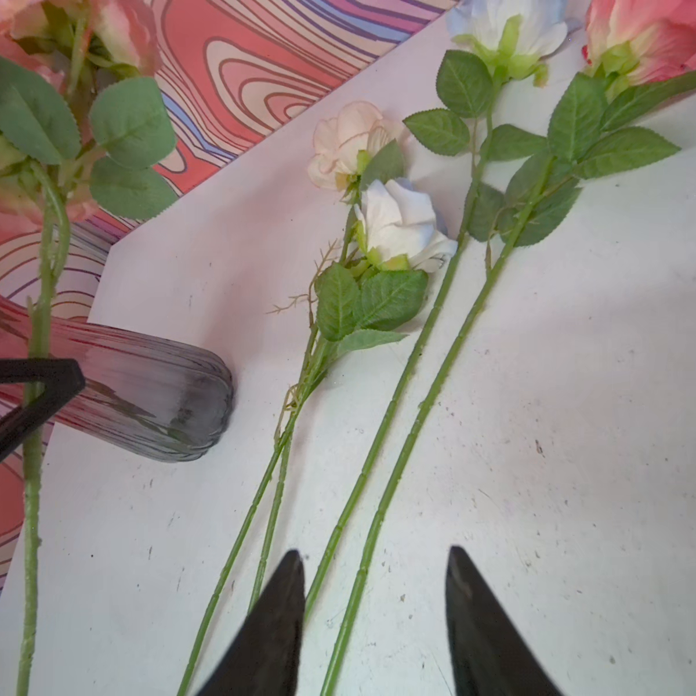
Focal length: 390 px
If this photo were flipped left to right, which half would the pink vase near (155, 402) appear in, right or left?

Right

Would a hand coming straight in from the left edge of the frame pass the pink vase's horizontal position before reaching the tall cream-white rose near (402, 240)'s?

Yes

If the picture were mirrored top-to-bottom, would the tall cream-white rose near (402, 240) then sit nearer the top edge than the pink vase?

No

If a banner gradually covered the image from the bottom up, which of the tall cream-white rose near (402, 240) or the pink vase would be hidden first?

The pink vase

